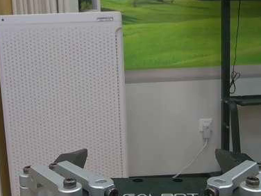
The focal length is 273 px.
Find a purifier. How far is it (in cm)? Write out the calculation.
Position in the image: (61, 116)
Opposite edges: (4, 123), (125, 111)
Apparent size = √((125 − 4)² + (123 − 111)²) = 122 px
Physical size ≈ 54.8 cm
Depth = focal length × physical size ÷ apparent size = 273 × 54.8 ÷ 122 = 122.6 cm
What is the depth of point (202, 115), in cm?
179.1
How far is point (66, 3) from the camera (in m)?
1.518
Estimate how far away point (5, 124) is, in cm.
123.4
